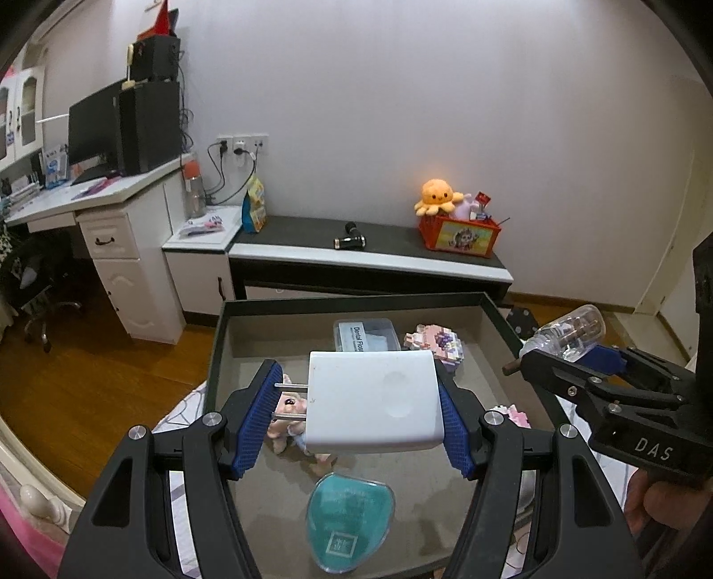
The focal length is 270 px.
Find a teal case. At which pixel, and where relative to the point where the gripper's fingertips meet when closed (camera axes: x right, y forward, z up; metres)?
(349, 521), offset (0.000, -0.008, -0.103)

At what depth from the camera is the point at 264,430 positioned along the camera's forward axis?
8.6 centimetres

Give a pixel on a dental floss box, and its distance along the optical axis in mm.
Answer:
(365, 334), 256 mm

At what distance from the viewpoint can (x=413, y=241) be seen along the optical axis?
118.6cm

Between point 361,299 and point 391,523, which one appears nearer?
point 391,523

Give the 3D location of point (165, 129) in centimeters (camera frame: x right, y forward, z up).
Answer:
(-75.9, 79.1, 67.3)

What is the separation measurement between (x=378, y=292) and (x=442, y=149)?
2.334 ft

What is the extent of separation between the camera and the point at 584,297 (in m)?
1.607

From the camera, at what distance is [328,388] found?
95 millimetres

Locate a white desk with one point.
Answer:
[111, 214]

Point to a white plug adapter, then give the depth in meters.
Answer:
(374, 401), 0.092 meters

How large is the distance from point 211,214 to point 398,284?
87.7 centimetres

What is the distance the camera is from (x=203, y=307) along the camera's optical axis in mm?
1117

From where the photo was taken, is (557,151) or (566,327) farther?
(557,151)

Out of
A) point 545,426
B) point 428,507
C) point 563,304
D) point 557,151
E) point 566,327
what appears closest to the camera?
point 566,327

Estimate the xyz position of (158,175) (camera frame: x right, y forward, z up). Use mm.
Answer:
(-733, 795, 448)

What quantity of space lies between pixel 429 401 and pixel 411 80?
1.233m

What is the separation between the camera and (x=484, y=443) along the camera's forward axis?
6.6cm

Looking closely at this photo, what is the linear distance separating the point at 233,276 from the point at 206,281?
124 millimetres

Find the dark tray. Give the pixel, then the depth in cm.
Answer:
(220, 347), 21.0 cm

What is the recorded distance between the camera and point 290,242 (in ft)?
3.485

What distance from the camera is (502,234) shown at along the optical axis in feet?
4.325
